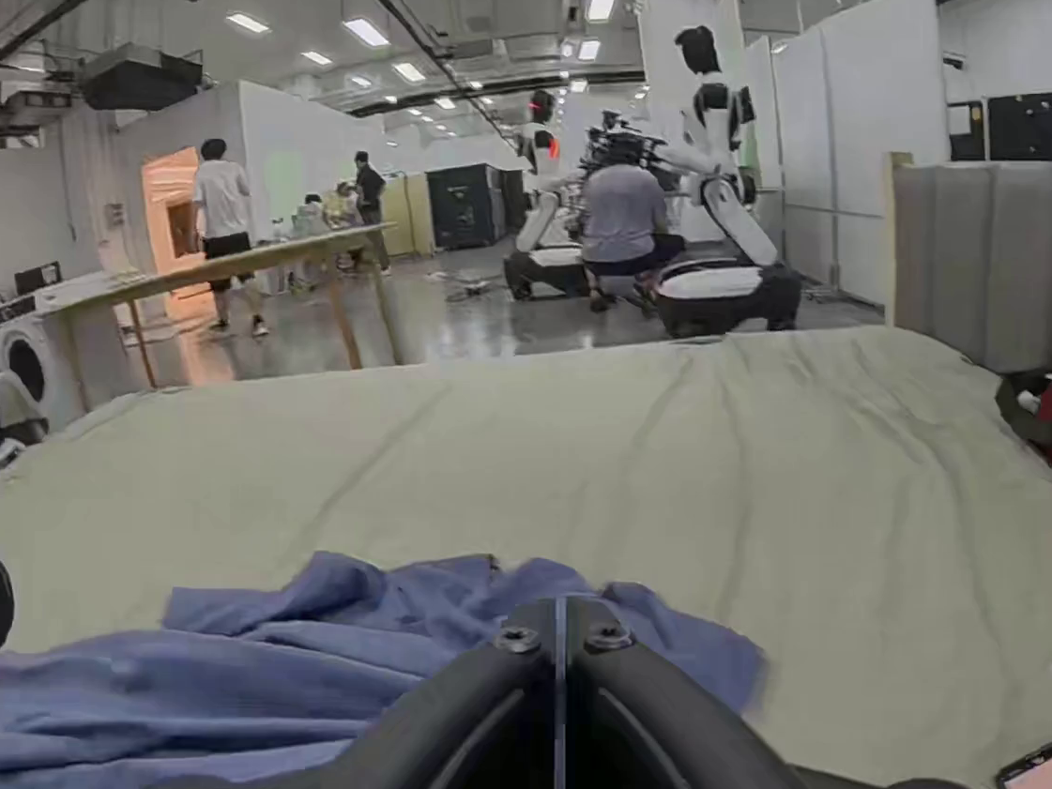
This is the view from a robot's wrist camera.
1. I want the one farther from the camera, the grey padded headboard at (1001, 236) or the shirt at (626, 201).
the shirt
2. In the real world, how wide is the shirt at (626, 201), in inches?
18.8 inches
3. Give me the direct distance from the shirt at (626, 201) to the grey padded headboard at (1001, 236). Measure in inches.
97.3 inches
